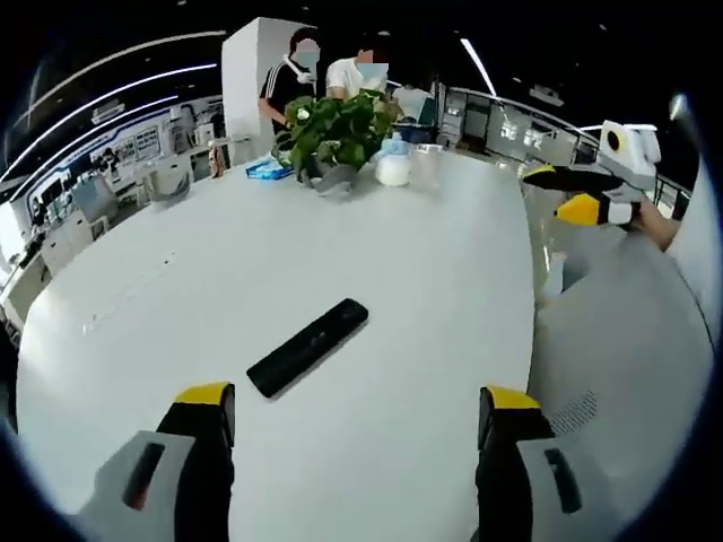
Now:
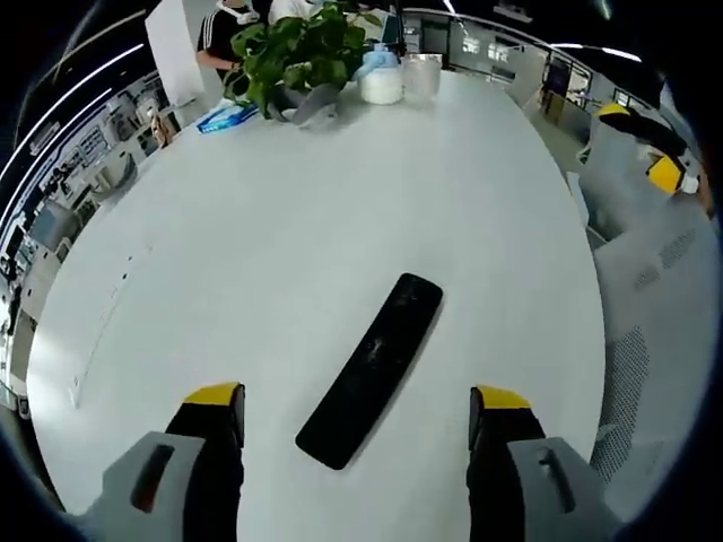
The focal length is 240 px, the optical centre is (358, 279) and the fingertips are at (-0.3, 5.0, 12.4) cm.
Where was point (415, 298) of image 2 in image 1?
[348, 313]
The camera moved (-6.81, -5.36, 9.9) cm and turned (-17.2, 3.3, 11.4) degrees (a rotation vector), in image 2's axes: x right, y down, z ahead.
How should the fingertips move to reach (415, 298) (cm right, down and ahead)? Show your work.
Same point in image 1: (348, 313)
Lens distortion: small
Without the rotation = (348, 313) rotated by (17.2, -3.3, -11.4) degrees = (334, 244)
Disparity in x = 334 - 415 = -81 px
Pixels from centre = 334 - 358 = -24 px
Depth = (focal length · move right - pixels from centre · move ahead) / disparity = (240 · (-6.81) - (-24) · 9.9) / (-81) = (-1634.4 - (-237.6)) / (-81) = -1396.8 / (-81) = 17.2 cm
Right of the camera = (x - centre x) · depth / focal length = (415 - 358) · 17.2 / 240 = 4.1 cm
Down from the camera = (y - centre y) · depth / focal length = (298 - 279) · 17.2 / 240 = 1.4 cm
Offset = (right, down, depth) - fingertips = (4.1, 1.4, 17.2) - (-0.3, 5.0, 12.4) = (4.4, -3.6, 4.8) cm
Between the fingers? no
